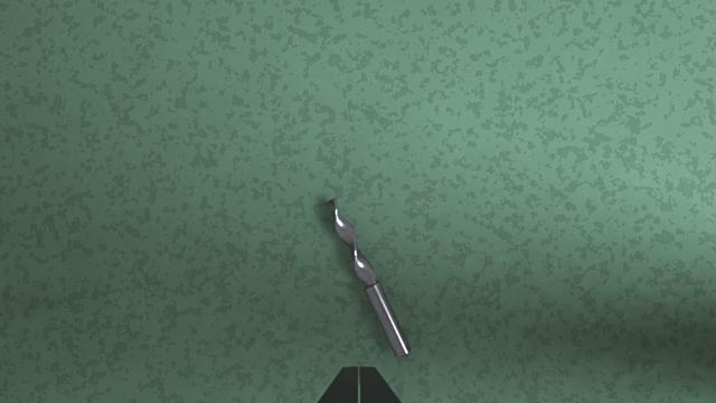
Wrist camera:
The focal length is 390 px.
Query: Estimate the distance that separates pixel x=95, y=41 and pixel x=490, y=11.
A: 291 millimetres B: 462 millimetres
Result: A
Query: Tell me if pixel x=95, y=41 is nearer to the camera than 200 millimetres.
A: No B: Yes
Result: A
Query: Work out how far pixel x=273, y=144 is from the camera's viewpoint.
A: 472 millimetres B: 285 millimetres
Result: B
Query: From where this photo was taken, how far away is pixel x=7, y=31?
A: 171 millimetres B: 99 millimetres C: 293 millimetres
Result: C
Query: Is pixel x=618, y=119 nearer than 120 millimetres to the camera or not?
A: No B: Yes
Result: A
Query: please estimate depth for pixel x=426, y=26
A: 285 millimetres B: 2783 millimetres C: 609 millimetres D: 1302 millimetres
Result: A
Query: Distance from pixel x=618, y=119 to pixel x=7, y=31?
A: 452 millimetres B: 120 millimetres C: 62 millimetres D: 233 millimetres
Result: A
